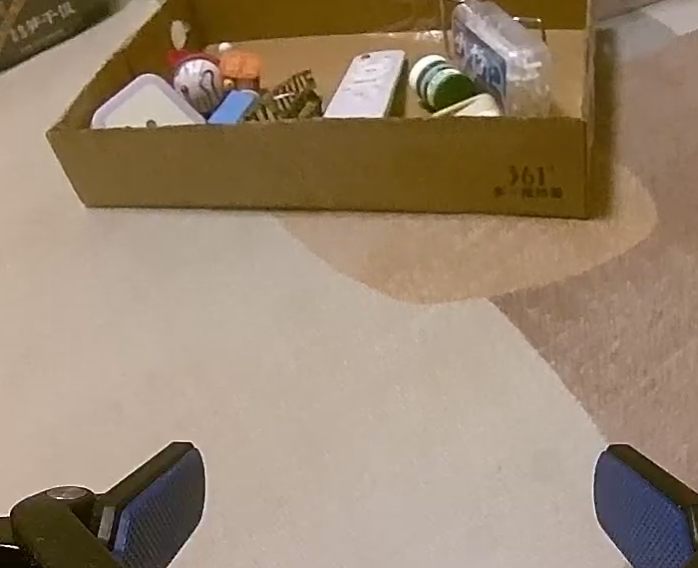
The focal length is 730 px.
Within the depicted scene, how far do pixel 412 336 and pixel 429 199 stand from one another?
0.087 meters

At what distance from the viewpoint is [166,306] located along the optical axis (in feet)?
1.365

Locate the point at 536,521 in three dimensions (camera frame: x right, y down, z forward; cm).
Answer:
(7.4, 9.6, 28.3)

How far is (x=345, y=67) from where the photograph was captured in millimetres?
549

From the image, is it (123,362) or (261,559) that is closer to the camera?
(261,559)

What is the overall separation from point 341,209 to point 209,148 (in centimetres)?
8.5

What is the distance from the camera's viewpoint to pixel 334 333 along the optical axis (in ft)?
1.231

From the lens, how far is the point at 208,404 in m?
0.361

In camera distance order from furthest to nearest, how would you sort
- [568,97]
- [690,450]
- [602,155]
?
[568,97] → [602,155] → [690,450]

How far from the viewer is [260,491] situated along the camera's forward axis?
0.322 metres

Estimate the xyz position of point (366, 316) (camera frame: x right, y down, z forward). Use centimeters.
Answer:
(0.9, 1.7, 37.8)

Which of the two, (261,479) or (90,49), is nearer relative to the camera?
(261,479)

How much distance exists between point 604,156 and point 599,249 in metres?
0.079

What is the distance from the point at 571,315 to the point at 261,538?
0.584ft

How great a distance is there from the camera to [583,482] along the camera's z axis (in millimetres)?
290

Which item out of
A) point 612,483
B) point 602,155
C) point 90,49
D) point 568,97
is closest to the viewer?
point 612,483

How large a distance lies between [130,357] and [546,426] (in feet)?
0.729

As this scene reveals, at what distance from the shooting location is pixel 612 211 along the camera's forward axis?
39.0 centimetres

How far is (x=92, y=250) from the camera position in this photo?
469 millimetres

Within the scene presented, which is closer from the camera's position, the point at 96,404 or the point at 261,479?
the point at 261,479

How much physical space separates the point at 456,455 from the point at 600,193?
18.1 cm

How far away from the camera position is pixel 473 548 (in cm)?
28.1

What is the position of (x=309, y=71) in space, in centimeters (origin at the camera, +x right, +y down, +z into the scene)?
(-2.9, -14.9, 51.1)
